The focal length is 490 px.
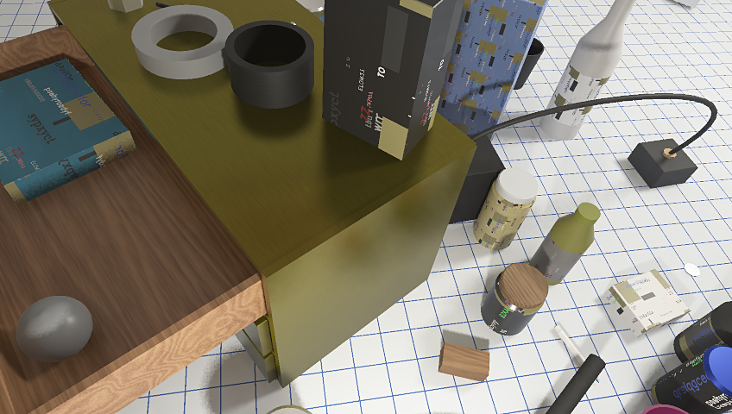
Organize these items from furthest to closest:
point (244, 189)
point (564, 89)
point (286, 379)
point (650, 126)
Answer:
point (650, 126)
point (564, 89)
point (286, 379)
point (244, 189)

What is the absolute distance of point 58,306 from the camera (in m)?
0.42

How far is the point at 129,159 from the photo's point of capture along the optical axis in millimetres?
593

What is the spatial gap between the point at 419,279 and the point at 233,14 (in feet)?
1.46

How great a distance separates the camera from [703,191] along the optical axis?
0.92 meters

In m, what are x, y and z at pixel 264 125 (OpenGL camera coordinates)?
(-0.107, 0.086, -0.520)

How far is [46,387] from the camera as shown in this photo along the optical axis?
0.43 meters

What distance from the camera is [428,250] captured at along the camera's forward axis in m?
0.66

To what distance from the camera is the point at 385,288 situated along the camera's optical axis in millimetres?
644

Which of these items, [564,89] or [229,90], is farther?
[564,89]

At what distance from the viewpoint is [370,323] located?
2.301 feet

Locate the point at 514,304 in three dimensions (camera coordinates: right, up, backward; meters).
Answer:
(0.192, -0.126, -0.639)

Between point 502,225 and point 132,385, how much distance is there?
531 mm

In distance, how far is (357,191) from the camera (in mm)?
476

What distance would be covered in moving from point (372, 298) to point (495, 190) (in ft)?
0.80

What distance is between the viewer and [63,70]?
24.76 inches

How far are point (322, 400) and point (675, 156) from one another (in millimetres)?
760

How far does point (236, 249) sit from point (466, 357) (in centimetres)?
33.6

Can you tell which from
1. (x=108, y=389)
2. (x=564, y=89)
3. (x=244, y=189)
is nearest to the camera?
(x=108, y=389)

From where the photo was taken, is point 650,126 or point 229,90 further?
point 650,126

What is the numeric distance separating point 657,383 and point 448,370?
0.28 meters

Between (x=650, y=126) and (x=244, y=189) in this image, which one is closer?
(x=244, y=189)

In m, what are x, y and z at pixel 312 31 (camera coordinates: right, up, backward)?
(-0.068, 0.225, -0.632)
